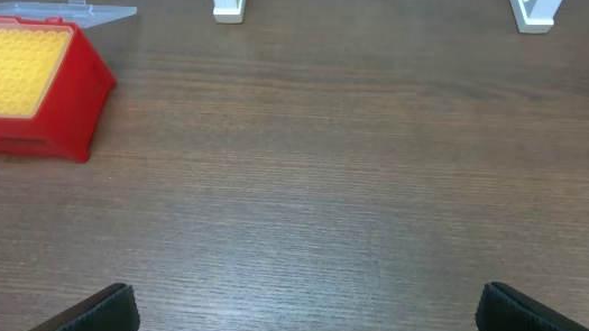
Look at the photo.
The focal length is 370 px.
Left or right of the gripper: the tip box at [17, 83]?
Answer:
left
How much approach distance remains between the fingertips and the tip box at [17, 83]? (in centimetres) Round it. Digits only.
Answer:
17
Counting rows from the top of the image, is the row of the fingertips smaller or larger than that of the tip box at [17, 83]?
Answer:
larger
